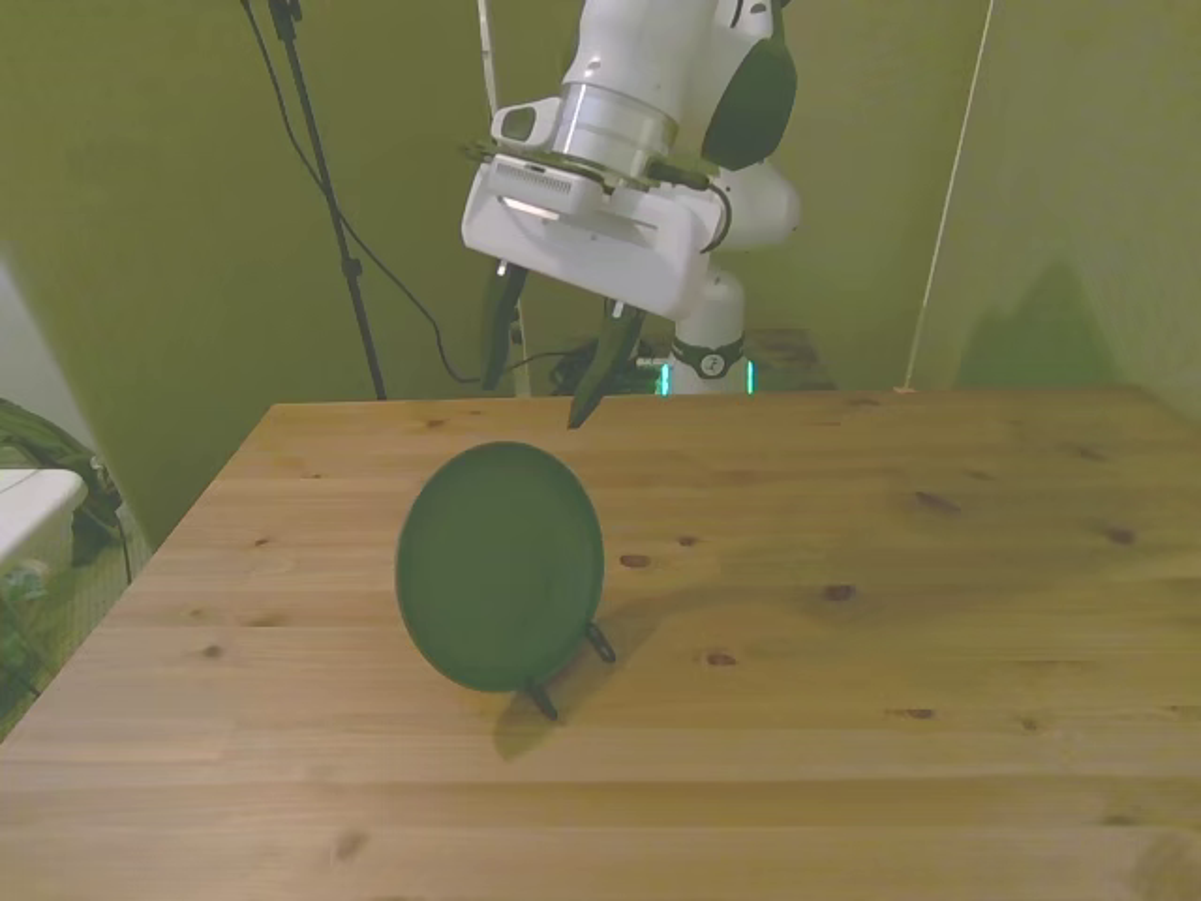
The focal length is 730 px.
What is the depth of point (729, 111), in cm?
55.8
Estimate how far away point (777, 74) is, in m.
0.552
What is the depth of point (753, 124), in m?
0.560
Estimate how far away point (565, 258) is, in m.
0.526
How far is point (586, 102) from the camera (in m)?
0.484
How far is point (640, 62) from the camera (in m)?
0.476
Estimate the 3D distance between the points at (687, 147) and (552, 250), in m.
0.159
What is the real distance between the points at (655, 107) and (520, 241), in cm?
13.4
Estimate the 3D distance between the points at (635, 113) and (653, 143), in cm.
2.3
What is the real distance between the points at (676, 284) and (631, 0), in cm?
18.1
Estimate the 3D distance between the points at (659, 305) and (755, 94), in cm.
19.7
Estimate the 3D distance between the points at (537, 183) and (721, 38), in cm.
18.3
